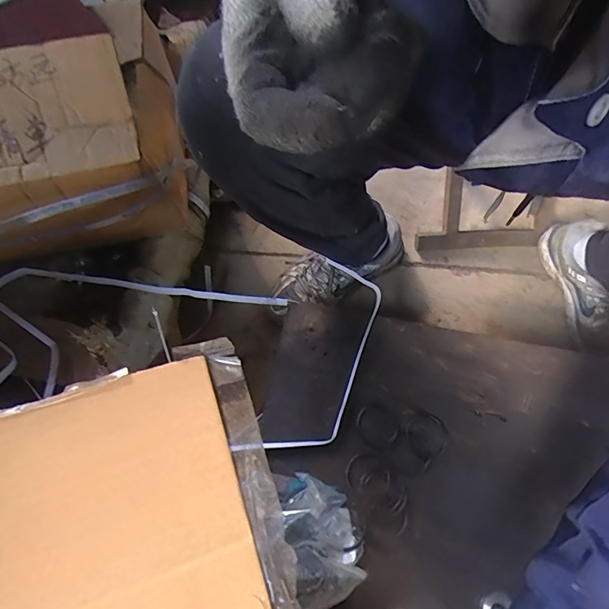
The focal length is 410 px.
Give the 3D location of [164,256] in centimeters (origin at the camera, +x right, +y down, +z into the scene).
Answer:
(-22.3, -7.6, 64.8)

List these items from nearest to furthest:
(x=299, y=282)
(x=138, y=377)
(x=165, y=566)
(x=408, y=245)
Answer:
(x=165, y=566) < (x=138, y=377) < (x=299, y=282) < (x=408, y=245)

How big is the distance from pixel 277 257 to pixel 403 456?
415 millimetres

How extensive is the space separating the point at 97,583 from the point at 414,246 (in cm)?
67.9

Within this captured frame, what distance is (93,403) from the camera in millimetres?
257

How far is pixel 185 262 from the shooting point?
0.68 meters

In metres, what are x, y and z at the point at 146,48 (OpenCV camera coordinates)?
(-0.216, -0.349, 0.557)

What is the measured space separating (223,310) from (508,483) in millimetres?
493

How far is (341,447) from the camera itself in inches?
19.78

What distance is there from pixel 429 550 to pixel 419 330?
0.26 metres

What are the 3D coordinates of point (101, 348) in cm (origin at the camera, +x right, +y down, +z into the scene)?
(-26.8, 5.9, 53.8)

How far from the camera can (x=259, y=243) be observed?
0.79m

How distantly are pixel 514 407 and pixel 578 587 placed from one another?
288mm

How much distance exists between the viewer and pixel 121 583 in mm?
216

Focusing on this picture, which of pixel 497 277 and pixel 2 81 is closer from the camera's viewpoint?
pixel 2 81

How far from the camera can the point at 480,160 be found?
0.25 meters

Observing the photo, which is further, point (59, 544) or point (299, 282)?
point (299, 282)

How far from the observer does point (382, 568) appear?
45.0cm

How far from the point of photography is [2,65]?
1.542 feet

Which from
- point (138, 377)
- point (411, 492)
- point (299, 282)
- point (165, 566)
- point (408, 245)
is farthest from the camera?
point (408, 245)

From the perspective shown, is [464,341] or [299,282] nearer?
[464,341]

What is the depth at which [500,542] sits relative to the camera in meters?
0.46
